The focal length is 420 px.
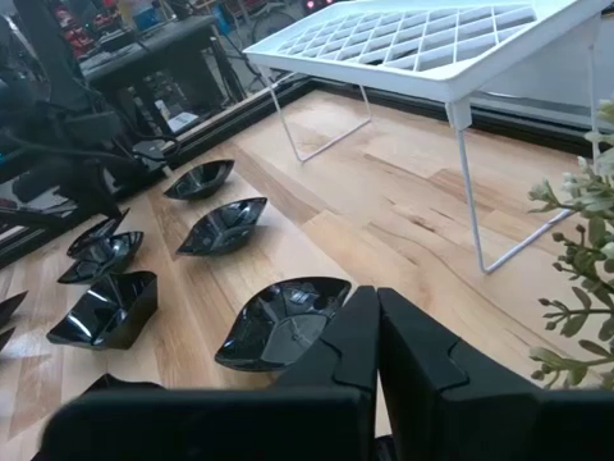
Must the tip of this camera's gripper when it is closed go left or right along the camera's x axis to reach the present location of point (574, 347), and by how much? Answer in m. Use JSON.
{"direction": "right", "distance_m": 0.140}

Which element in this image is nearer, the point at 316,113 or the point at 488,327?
the point at 488,327

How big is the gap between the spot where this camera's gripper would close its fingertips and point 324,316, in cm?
20.0

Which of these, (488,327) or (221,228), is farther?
(221,228)

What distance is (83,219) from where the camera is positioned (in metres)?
0.747

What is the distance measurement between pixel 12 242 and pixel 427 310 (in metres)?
0.736

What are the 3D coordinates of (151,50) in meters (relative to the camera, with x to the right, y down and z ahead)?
(-0.470, -0.547, 1.296)

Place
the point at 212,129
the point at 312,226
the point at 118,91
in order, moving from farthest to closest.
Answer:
the point at 118,91
the point at 212,129
the point at 312,226

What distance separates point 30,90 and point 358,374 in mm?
591

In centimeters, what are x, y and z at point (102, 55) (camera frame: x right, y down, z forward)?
(-65.0, -55.9, 137.2)

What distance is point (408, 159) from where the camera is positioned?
455mm

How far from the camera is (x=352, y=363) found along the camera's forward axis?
0.065 m

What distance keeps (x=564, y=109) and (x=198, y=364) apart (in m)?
0.422

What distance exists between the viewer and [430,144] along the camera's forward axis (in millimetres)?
466

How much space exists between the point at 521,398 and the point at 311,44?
43.5 centimetres

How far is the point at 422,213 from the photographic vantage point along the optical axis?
0.372 metres

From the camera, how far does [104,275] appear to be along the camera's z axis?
0.510m

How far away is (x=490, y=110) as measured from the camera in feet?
1.456

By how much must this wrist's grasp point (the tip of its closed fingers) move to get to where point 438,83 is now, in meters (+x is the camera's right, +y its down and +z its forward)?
(0.050, -0.096, 0.105)

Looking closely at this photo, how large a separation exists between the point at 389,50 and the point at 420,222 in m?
0.144

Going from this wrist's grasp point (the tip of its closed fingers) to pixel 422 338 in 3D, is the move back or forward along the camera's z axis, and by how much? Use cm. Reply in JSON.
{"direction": "back", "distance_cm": 3.4}

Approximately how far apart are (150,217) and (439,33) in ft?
1.582

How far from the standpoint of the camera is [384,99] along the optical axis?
2.024 ft

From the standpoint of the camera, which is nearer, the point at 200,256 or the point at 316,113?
the point at 200,256

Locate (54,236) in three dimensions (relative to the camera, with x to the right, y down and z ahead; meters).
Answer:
(-0.429, 0.010, 0.735)

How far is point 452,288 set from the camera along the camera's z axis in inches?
11.66

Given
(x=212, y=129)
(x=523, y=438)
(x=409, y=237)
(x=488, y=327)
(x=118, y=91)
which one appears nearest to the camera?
(x=523, y=438)
